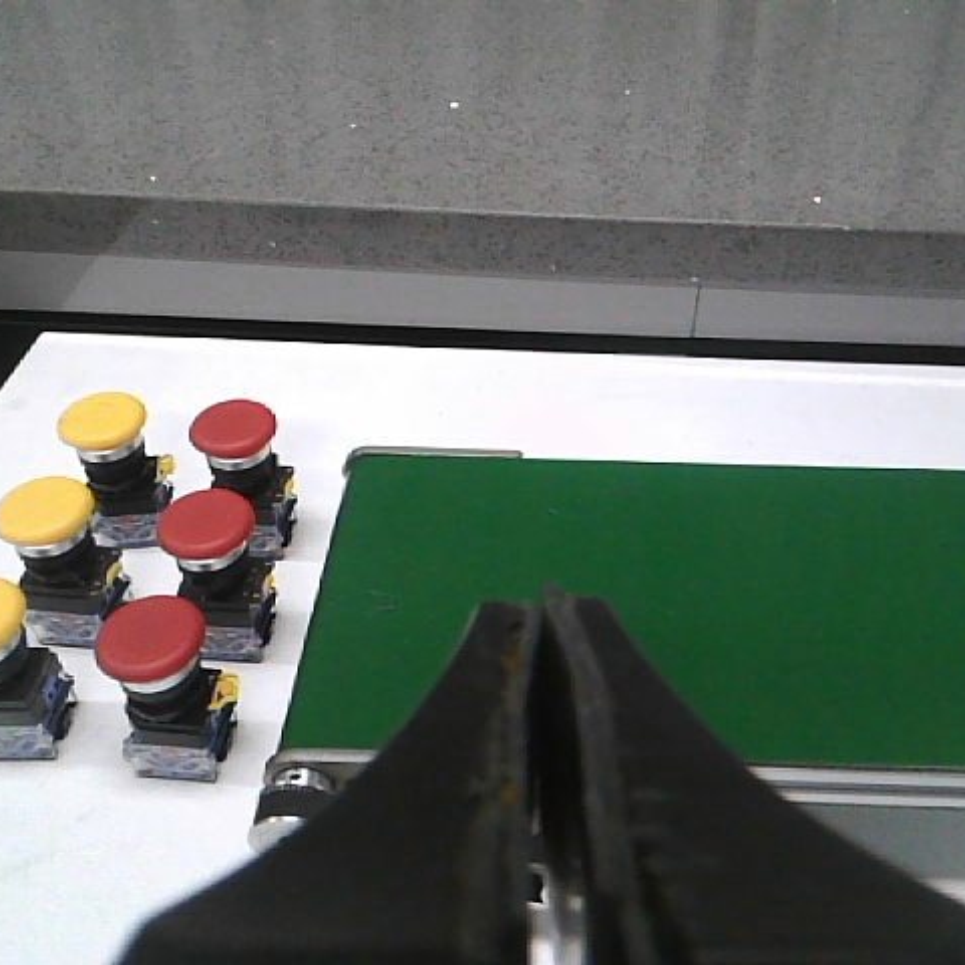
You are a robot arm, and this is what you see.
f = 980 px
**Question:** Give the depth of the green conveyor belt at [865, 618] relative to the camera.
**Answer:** Approximately 37.5 cm.

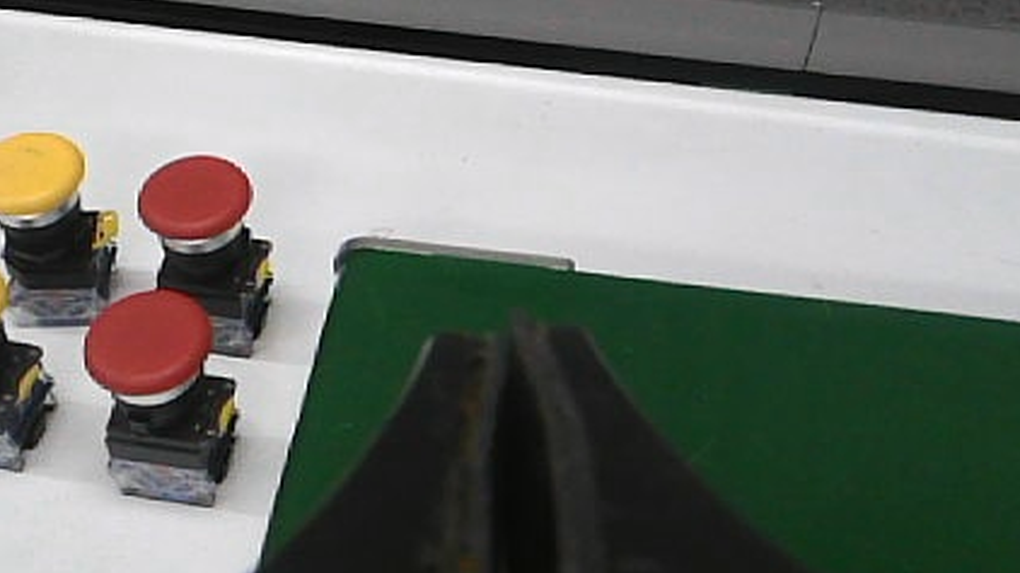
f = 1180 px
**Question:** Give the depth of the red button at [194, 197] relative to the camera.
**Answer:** Approximately 40.3 cm.

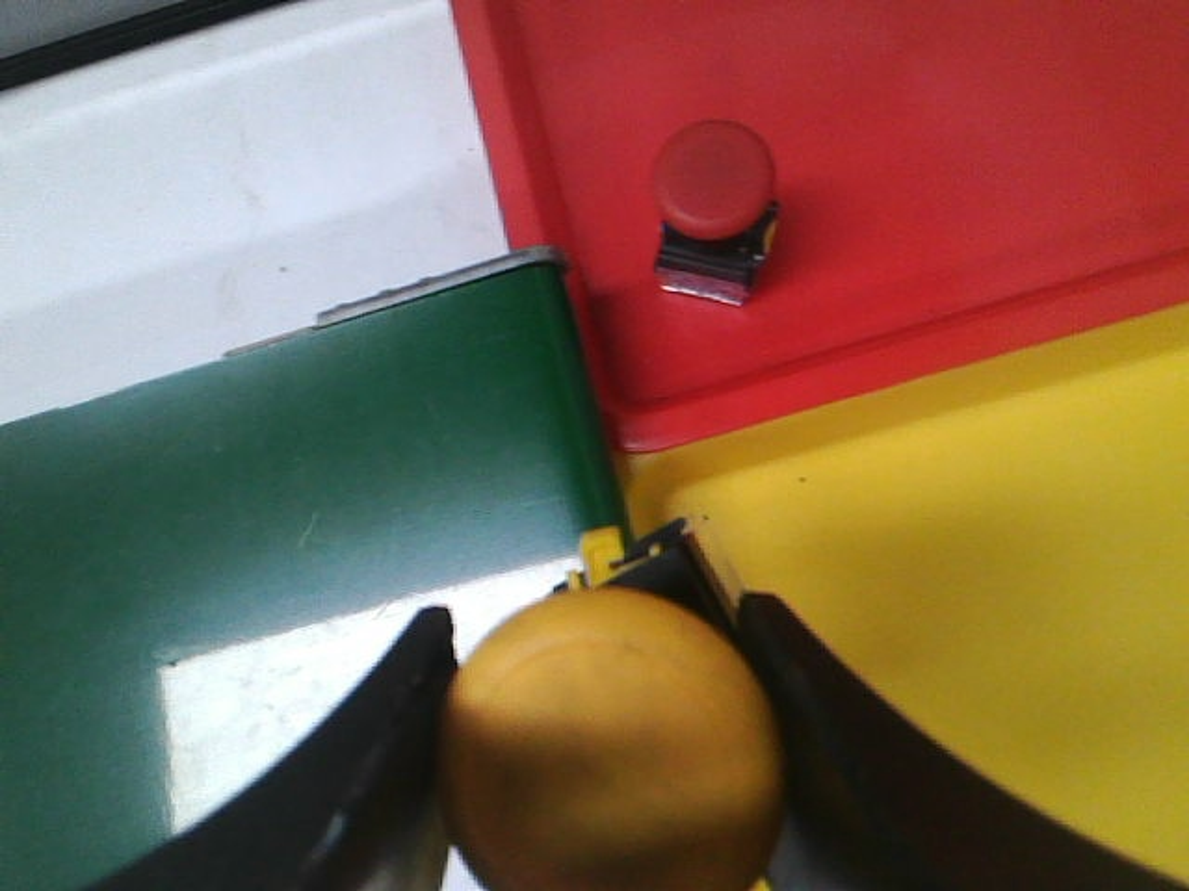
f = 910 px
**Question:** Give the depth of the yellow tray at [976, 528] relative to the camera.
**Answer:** Approximately 32.6 cm.

